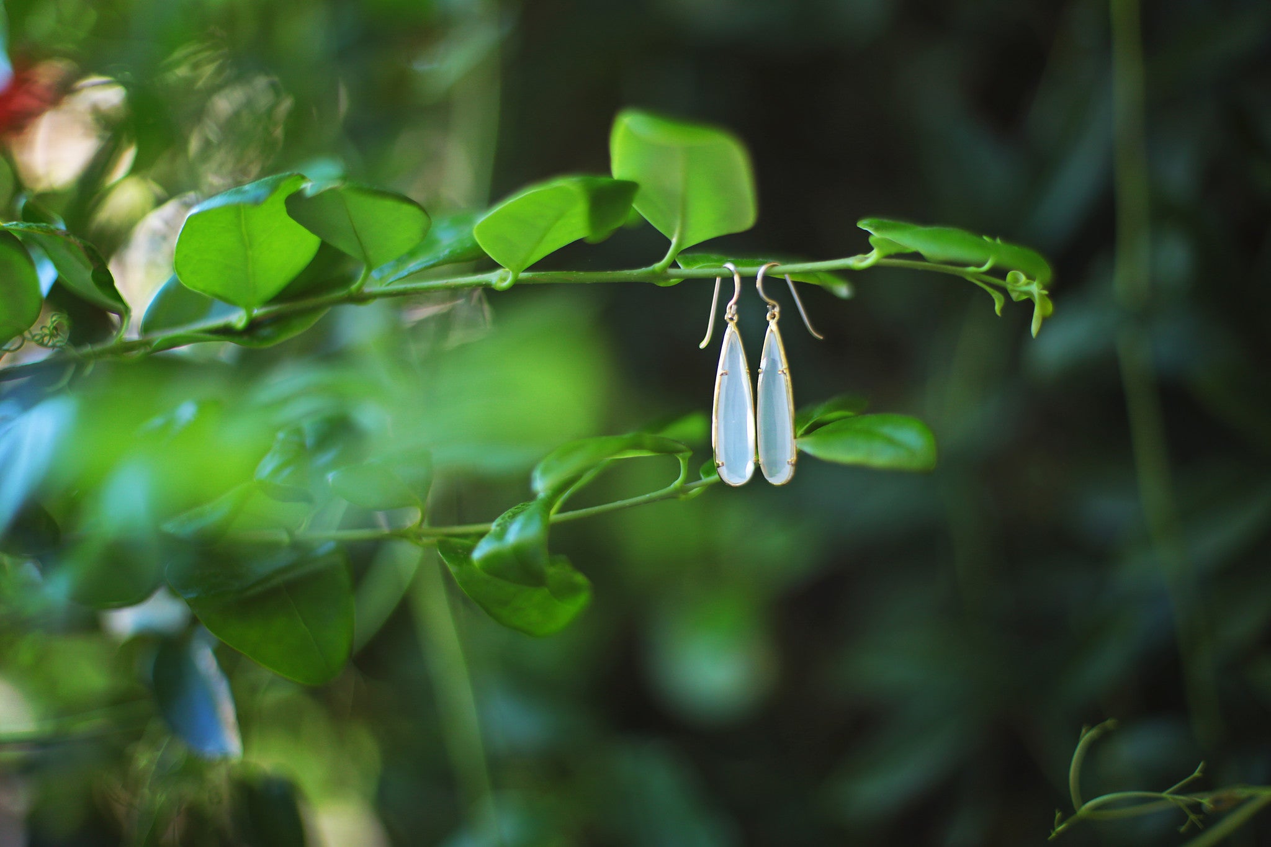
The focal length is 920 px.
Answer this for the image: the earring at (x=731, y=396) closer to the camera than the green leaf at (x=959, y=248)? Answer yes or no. no
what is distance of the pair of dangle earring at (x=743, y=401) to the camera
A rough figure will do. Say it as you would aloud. nineteen centimetres
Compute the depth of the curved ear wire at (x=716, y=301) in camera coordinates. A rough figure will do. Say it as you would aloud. nineteen centimetres
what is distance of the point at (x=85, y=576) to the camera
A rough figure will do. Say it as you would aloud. nineteen centimetres
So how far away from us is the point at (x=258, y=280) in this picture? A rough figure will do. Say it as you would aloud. nineteen centimetres
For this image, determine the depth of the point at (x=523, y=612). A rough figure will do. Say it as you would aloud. nineteen centimetres
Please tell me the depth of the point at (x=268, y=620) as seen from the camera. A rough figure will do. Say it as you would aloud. twenty centimetres
